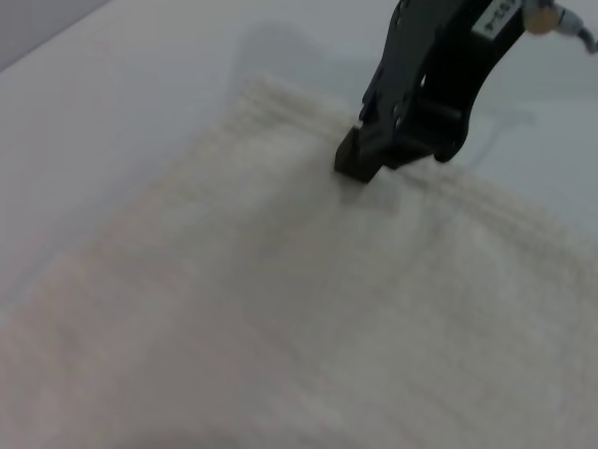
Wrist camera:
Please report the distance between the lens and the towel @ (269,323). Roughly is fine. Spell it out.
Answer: Twenty-four centimetres
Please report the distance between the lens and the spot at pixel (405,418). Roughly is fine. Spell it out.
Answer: Twenty-two centimetres
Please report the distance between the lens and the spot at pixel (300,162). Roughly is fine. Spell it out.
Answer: Twenty-nine centimetres
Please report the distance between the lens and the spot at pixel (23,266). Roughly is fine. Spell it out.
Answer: Twenty-six centimetres
